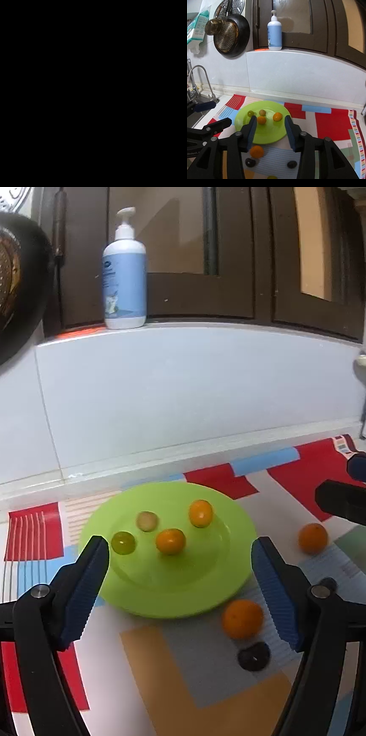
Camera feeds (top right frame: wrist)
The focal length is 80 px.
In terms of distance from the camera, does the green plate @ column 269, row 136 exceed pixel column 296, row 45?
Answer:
no
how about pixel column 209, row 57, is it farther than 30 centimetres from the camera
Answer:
yes
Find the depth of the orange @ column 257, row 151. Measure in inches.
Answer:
7.0 inches
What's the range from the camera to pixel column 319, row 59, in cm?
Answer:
29.2 centimetres
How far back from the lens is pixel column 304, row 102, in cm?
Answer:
37.9 centimetres
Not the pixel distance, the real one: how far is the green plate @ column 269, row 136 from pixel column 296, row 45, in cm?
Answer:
38.7 centimetres
